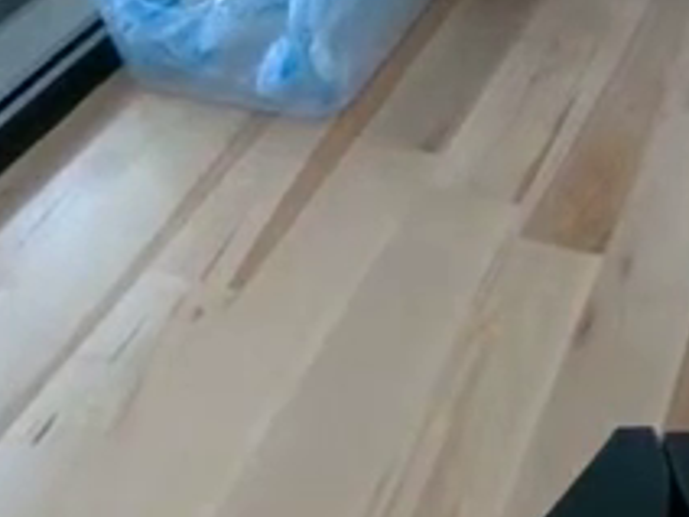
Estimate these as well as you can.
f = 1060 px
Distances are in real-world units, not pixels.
straight-line distance pixel (x=463, y=121) to pixel (x=66, y=352)	0.213 meters.
point-to-point distance pixel (x=476, y=50)–pixel (x=183, y=235)	0.196 meters.
pixel (x=388, y=173) distance from pixel (x=401, y=284)	0.077 meters.
extra camera distance pixel (x=476, y=50) compared to pixel (x=401, y=284)	0.131 meters.
pixel (x=388, y=173) camera range	0.497 meters.
